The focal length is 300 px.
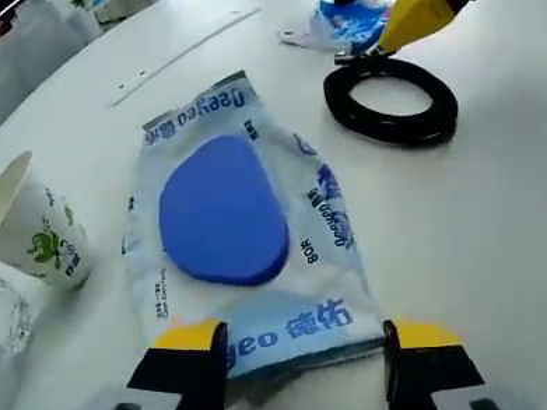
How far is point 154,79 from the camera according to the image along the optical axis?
1.089 feet

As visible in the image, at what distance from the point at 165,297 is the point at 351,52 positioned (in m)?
0.268

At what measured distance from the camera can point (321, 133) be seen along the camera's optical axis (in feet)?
0.668

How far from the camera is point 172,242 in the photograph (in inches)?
6.46

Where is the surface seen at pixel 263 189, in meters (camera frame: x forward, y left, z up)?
(0.171, 0.006, 0.009)

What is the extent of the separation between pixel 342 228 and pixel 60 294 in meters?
0.206

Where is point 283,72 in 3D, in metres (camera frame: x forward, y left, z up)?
(0.265, -0.008, 0.128)

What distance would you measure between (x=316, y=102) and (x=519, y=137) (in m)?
0.167

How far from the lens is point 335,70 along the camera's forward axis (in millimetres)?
251

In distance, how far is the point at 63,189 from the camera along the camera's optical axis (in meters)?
0.246

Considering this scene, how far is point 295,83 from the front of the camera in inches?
9.81

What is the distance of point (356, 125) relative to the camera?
190 mm

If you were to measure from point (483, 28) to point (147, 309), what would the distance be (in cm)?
47.7

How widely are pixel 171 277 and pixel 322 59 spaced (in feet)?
0.786

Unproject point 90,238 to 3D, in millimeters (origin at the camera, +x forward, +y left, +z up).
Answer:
(198, 143, -26)

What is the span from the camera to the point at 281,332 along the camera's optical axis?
122mm

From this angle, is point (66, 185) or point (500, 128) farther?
point (66, 185)

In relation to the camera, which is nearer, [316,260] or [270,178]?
[316,260]

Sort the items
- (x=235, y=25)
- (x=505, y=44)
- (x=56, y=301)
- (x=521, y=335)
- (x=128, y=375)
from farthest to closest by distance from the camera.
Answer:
1. (x=235, y=25)
2. (x=505, y=44)
3. (x=56, y=301)
4. (x=128, y=375)
5. (x=521, y=335)

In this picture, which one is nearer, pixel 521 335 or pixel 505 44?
pixel 521 335

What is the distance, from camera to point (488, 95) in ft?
0.636

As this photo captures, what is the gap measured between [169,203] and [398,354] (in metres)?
0.155

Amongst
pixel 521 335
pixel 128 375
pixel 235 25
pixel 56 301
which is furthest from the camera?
pixel 235 25
